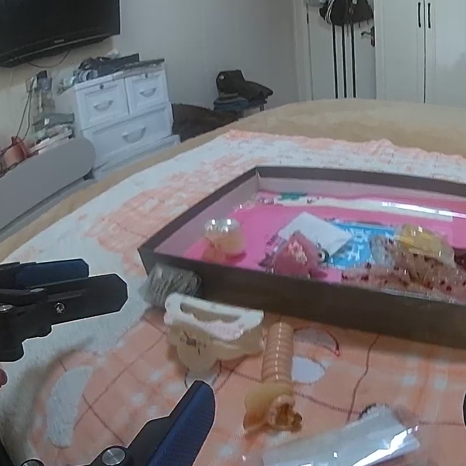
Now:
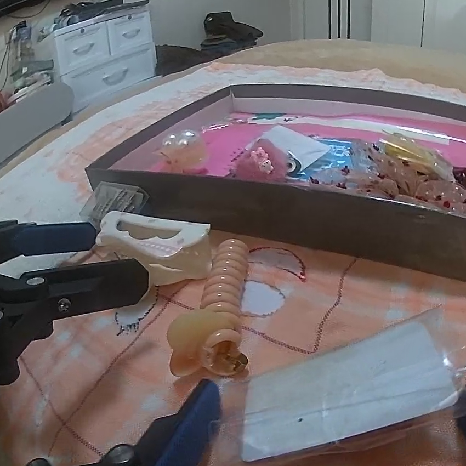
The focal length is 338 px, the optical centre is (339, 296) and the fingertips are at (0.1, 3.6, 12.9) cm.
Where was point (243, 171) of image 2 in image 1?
[282, 263]
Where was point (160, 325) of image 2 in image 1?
[228, 391]
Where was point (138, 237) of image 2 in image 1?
[203, 320]
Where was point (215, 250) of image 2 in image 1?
[265, 331]
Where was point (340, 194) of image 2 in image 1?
[365, 289]
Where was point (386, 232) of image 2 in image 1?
[401, 314]
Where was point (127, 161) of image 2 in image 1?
[172, 241]
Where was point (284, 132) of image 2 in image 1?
[311, 220]
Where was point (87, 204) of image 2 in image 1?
[142, 280]
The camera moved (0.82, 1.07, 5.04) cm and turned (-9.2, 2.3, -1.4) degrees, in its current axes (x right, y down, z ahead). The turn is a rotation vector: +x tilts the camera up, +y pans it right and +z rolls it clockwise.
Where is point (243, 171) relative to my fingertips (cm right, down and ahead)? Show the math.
Same point in image 1: (282, 263)
Lens distortion: too large to triangulate
Depth ~ 19.9 cm
Right of the camera ~ -6.1 cm
Down from the camera ~ -8.0 cm
From the fingertips = (right, down, depth) - fingertips = (-6.1, -8.0, 19.9) - (0.1, 3.6, 12.9) = (-6.2, -11.6, 7.0) cm
Between the fingers? no
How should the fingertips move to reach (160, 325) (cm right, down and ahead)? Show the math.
Same point in image 1: (228, 391)
Lens distortion: too large to triangulate
Depth ~ 14.1 cm
Right of the camera ~ -8.3 cm
Down from the camera ~ 1.4 cm
From the fingertips = (right, down, depth) - fingertips = (-8.3, 1.4, 14.1) - (0.1, 3.6, 12.9) = (-8.4, -2.2, 1.2) cm
Between the fingers? no
